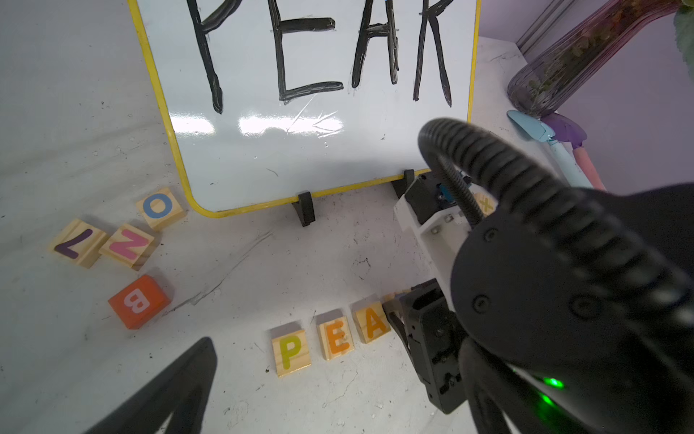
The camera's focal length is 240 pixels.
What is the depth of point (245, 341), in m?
0.224
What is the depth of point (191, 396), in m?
0.080
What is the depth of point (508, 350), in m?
0.071
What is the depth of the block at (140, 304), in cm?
19.2
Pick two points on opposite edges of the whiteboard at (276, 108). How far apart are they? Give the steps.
Actual size: about 34.8 cm
Endpoints: (160, 108), (470, 108)
Size in pixels = 470 - 160 = 310 px
